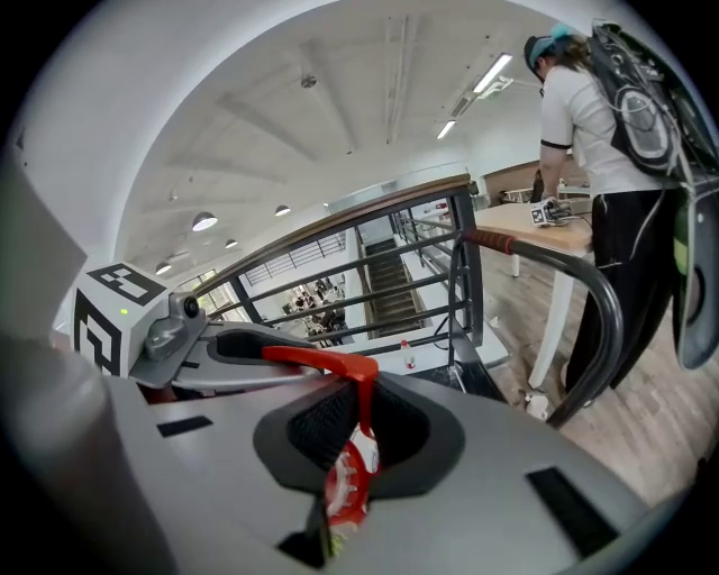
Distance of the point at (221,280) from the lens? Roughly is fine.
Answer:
89 cm
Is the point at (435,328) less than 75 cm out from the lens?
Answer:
no
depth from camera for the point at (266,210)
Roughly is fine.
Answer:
633 cm
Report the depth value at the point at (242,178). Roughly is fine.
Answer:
392 cm
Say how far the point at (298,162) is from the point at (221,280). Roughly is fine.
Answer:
594 cm
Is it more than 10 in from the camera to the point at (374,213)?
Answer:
yes
